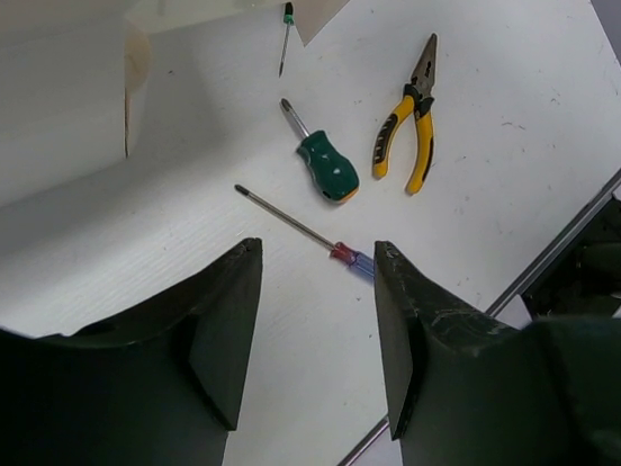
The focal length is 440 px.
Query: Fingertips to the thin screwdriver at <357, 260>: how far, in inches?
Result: 9.2 in
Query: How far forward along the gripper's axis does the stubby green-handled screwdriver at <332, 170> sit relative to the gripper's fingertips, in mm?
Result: 164 mm
